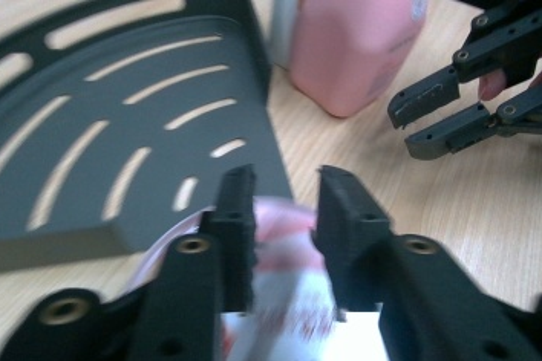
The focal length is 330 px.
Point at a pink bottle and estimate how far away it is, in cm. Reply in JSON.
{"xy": [351, 52], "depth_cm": 20.4}
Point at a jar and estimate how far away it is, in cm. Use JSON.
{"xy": [284, 306], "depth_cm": 11.0}
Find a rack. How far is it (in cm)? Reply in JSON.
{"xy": [86, 153], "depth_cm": 22.0}
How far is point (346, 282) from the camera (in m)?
0.079
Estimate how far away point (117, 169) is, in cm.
21.5
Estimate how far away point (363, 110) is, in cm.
26.1
